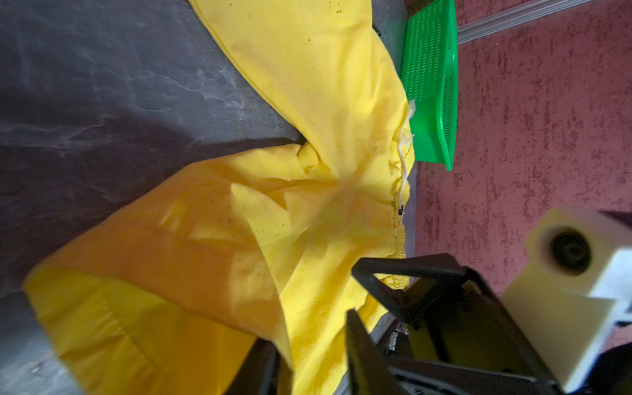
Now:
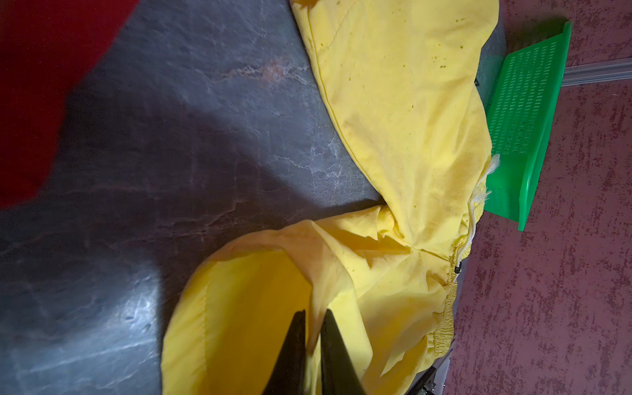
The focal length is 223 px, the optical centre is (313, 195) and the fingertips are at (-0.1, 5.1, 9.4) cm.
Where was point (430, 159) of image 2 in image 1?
[347, 102]
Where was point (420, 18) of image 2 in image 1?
out of view
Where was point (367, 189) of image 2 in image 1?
[282, 125]
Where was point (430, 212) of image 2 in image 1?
[359, 154]
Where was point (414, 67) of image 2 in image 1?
[309, 10]
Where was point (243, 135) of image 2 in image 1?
[96, 41]
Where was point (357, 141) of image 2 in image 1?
[252, 67]
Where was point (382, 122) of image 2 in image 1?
[280, 55]
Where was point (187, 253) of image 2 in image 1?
[41, 169]
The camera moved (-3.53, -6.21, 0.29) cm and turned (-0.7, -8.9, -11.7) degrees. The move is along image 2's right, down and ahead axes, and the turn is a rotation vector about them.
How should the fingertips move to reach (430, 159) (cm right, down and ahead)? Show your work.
Match in image 1: (347, 102)
Lens distortion: small, but non-square pixels can throw off triangulation
Depth ~ 28.1 cm
Right of the camera = (x - centre x) * depth / focal length = (430 - 313) * 28.1 / 223 = 14.7 cm
Down from the camera = (y - centre y) * depth / focal length = (159 - 195) * 28.1 / 223 = -4.5 cm
Offset = (right, down, depth) - fingertips = (14.7, -4.5, 28.1) - (-0.1, 5.1, 9.4) = (14.8, -9.6, 18.7) cm
Between the fingers? no
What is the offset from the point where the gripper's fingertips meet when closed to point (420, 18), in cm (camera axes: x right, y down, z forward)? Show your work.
Match in image 1: out of view, so can't triangulate
Depth ~ 20.9 cm
Right of the camera ~ 10.1 cm
Down from the camera ~ -15.6 cm
Offset = (right, down, depth) - fingertips = (10.1, -15.6, 20.9) - (-0.1, 5.1, 9.4) = (10.2, -20.7, 11.5) cm
Between the fingers? no
